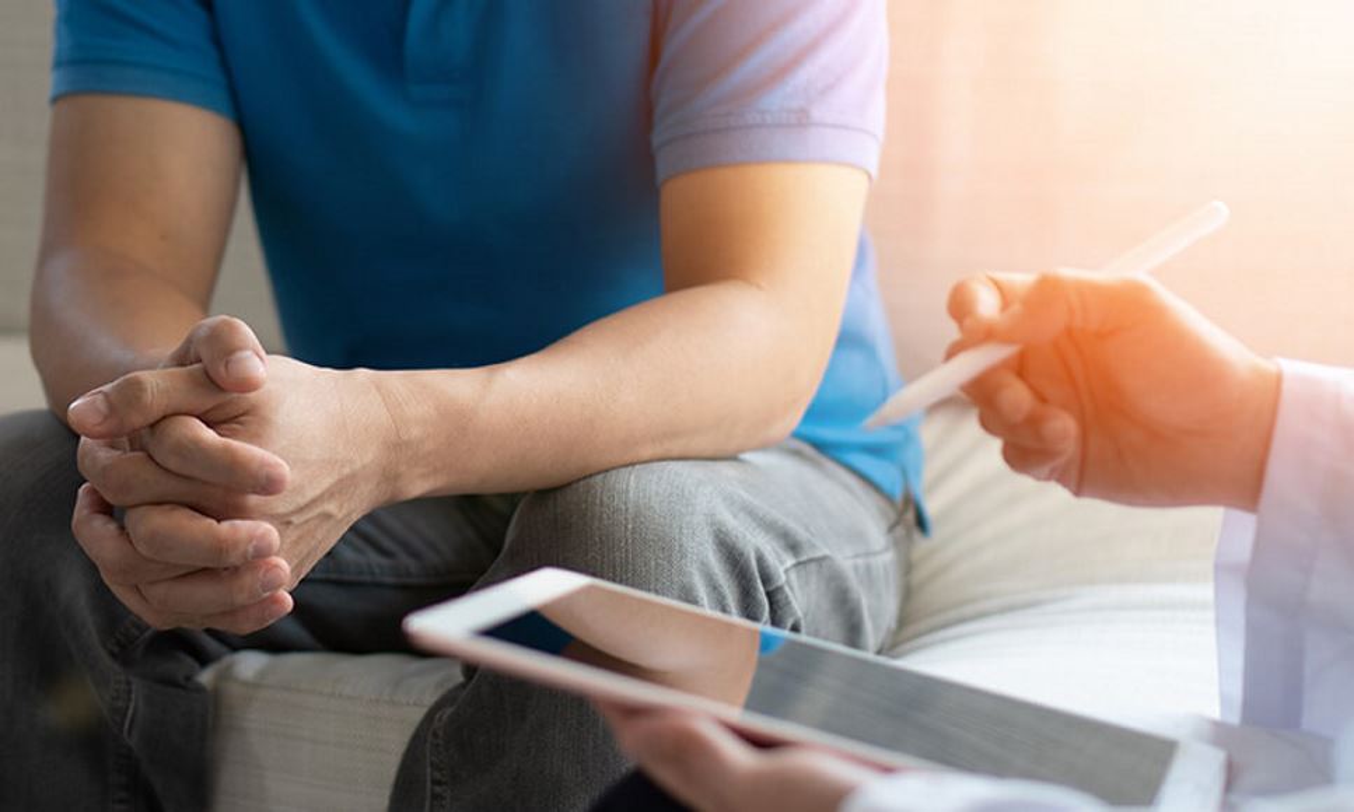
Question: Please report the distance between the lens and the tablet screen. No need to be exact.
Answer: About 0.68 m.

